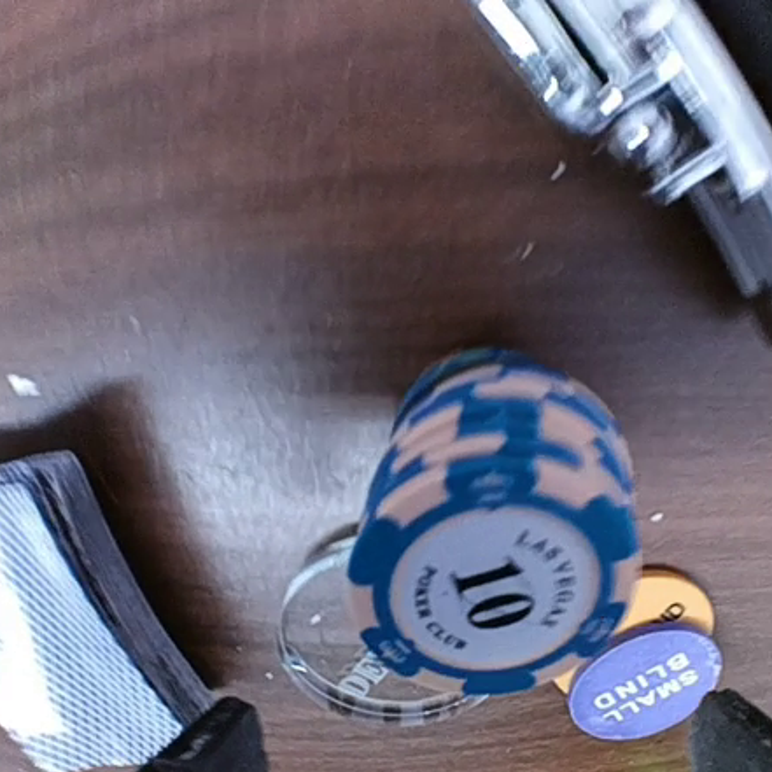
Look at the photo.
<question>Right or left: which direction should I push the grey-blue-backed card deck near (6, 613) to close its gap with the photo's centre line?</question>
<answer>right</answer>
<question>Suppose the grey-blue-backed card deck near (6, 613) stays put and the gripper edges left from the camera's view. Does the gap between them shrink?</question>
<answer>yes</answer>
